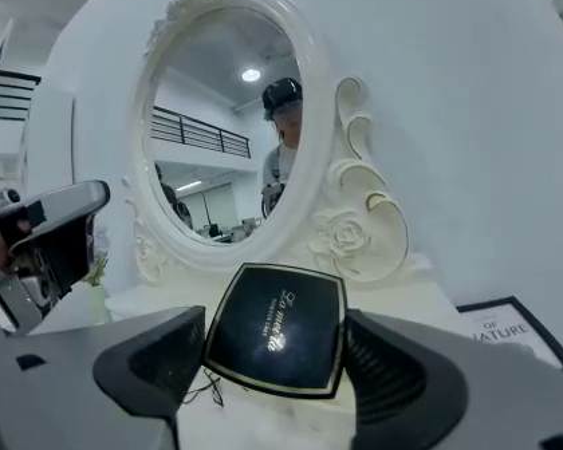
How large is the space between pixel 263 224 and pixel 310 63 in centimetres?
28.0

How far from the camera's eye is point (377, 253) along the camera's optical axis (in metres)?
0.292

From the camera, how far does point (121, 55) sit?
1.546 ft

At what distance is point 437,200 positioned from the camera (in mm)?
271

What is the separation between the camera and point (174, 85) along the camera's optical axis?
0.444 metres

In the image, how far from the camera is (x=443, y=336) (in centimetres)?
6.4

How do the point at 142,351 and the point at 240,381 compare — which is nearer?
the point at 142,351

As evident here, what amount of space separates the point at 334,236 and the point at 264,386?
0.762ft

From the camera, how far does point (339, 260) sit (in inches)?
12.22

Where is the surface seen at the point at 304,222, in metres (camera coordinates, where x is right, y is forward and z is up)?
(0.038, 0.322, 0.003)

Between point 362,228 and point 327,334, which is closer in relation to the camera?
point 327,334

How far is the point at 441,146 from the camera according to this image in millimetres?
240

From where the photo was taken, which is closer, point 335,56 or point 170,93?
point 335,56

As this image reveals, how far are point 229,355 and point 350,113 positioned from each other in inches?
12.30

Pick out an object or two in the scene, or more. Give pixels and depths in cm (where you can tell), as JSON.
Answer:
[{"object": "compact", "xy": [276, 332], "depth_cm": 9.9}, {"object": "oval mirror", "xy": [224, 129]}]

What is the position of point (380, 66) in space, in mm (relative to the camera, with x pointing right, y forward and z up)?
(152, 239, 239)

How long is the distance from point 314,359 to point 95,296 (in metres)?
0.708

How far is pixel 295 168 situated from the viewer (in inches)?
12.15
